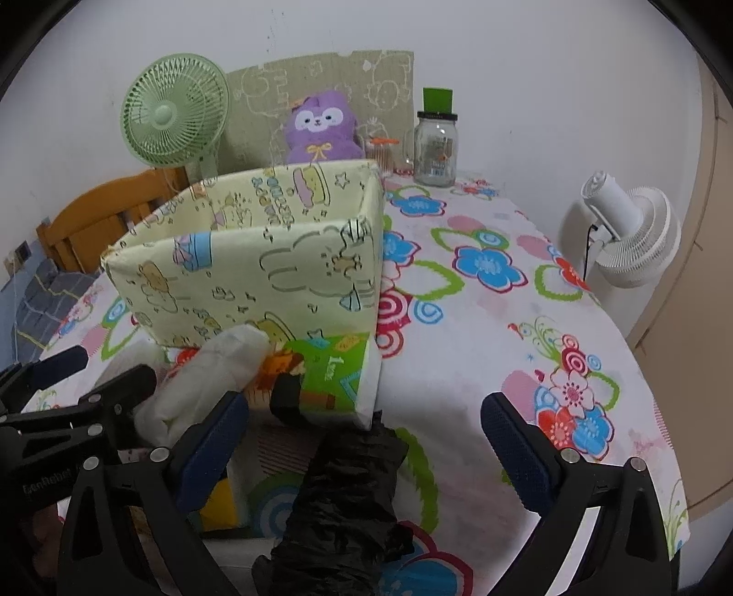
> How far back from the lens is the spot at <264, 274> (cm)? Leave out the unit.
14.5
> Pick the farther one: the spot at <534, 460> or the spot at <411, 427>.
spot at <411, 427>
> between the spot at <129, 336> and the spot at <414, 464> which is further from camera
spot at <129, 336>
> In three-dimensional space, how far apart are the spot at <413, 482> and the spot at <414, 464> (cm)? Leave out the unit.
1.0
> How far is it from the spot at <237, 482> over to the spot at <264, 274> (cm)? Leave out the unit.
11.8
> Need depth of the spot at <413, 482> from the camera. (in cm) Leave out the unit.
12.8
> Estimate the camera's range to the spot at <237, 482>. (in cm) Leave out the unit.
12.7
